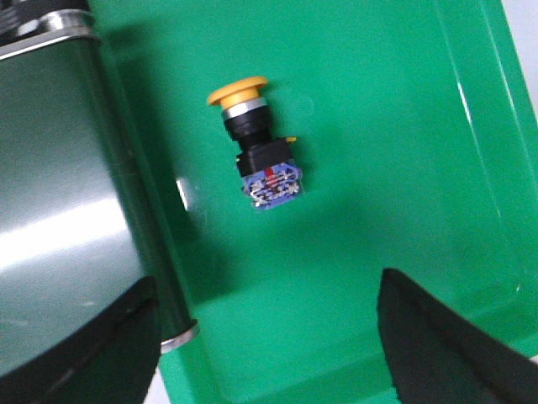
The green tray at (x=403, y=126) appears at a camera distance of 10.9 in.
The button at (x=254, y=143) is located 5.5 in from the end effector's fingertips.
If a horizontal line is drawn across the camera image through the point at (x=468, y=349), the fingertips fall above it.
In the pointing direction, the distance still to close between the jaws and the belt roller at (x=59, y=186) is 3.4 in.
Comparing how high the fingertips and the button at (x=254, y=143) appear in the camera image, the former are lower.
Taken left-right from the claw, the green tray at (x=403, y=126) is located 3.4 in right.
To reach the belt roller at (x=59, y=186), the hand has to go left.
